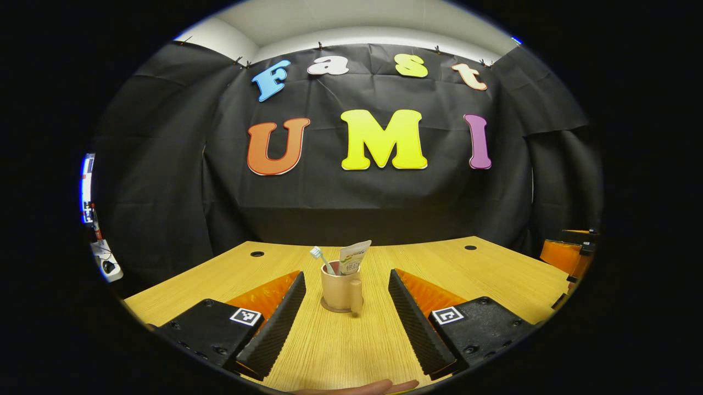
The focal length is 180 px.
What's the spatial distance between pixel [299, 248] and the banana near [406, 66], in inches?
No banana in view, so I can't say.
How much extra depth does pixel [232, 90] have over pixel [258, 265], in inches?
6.2 inches.
Which is closest to the camera between pixel [483, 219] and the round brown coaster?
It's the round brown coaster.
Give me the depth of pixel [479, 124]. Use inches.
Around 23.7 inches.
